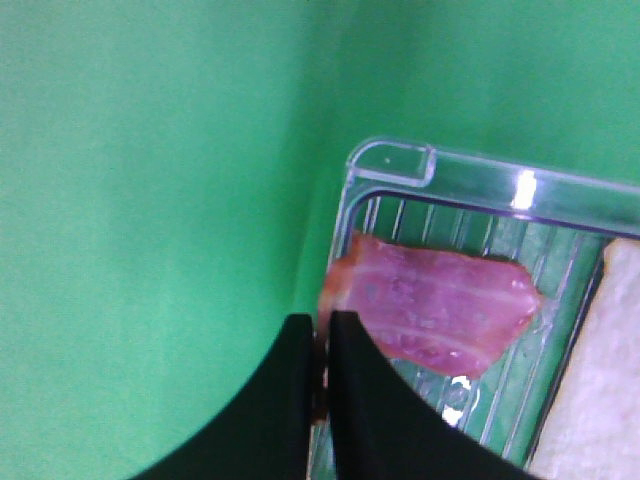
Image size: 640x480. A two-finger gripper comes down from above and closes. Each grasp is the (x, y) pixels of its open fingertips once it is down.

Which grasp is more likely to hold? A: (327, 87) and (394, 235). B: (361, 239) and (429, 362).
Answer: A

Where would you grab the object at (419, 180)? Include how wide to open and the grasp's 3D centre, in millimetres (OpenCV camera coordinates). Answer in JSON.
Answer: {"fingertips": [[371, 206], [375, 104]], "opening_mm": 32, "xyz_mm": [18, -19, 156]}

